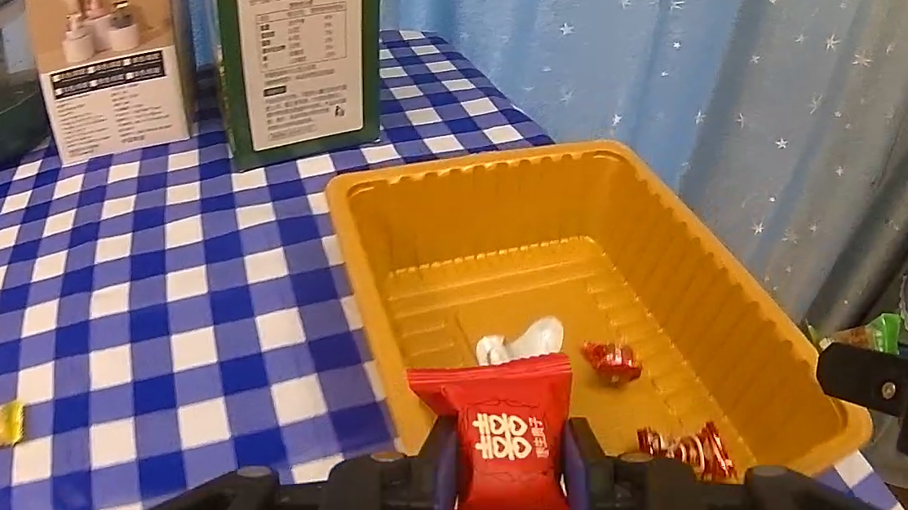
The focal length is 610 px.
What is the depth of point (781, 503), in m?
0.08
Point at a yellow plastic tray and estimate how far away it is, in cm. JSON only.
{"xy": [498, 191], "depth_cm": 39.4}
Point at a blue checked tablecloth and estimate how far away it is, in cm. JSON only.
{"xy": [148, 288], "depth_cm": 34.7}
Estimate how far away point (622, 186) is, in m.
0.41
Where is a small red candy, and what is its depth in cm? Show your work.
Location: (613, 359)
Endpoints: (590, 364), (641, 364)
Apparent size = 641 - 590 = 51 px
Real size ≈ 2.9 cm
Distance from the camera = focal length * real size / apparent size = 610 * 2.9 / 51 = 34.7 cm
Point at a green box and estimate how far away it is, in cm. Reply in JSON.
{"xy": [298, 28], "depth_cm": 39.8}
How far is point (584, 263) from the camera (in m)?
0.42
